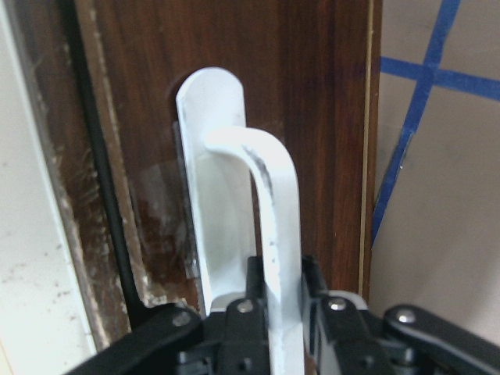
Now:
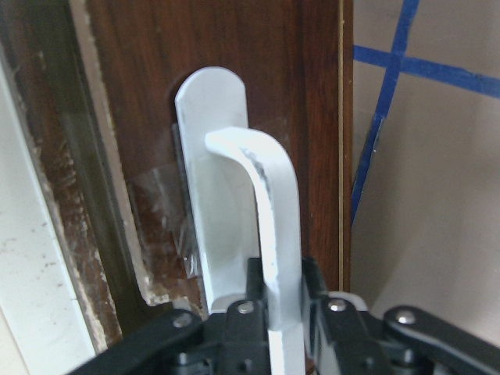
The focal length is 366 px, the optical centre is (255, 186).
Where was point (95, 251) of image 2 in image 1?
[116, 277]
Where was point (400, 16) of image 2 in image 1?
[434, 26]
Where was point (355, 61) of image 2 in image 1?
[382, 73]
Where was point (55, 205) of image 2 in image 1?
[74, 225]
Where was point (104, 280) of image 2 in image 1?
[124, 311]
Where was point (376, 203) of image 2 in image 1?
[401, 222]
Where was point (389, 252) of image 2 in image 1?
[414, 275]
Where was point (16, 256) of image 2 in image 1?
[25, 285]
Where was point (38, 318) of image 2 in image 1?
[46, 358]
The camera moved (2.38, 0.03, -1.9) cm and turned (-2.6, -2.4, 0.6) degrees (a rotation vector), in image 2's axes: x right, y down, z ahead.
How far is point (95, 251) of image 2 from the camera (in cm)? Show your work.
Match in image 1: (116, 277)
Lens distortion: small
Without the rotation = (116, 277) rotated by (2.6, 2.4, -0.6) degrees = (135, 260)
Parallax in x = 135 − 95 = 40 px
Pixels from centre = 135 − 255 = -120 px
Depth = (focal length × move right − pixels from centre × move ahead) ÷ parallax = (366 × 2.38 − (-120) × (-1.9)) ÷ 40 = (871.08 − 228) ÷ 40 = 643.08 ÷ 40 = 16.1 cm
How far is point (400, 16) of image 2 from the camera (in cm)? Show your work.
Match in image 1: (434, 26)
Lens distortion: small
Without the rotation = (434, 26) rotated by (2.6, 2.4, -0.6) degrees = (456, 0)
Parallax in x = 456 − 400 = 56 px
Pixels from centre = 456 − 255 = 201 px
Depth = (focal length × move right − pixels from centre × move ahead) ÷ parallax = (366 × 2.38 − 201 × (-1.9)) ÷ 56 = (871.08 − (-381.9)) ÷ 56 = 1252.98 ÷ 56 = 22.4 cm
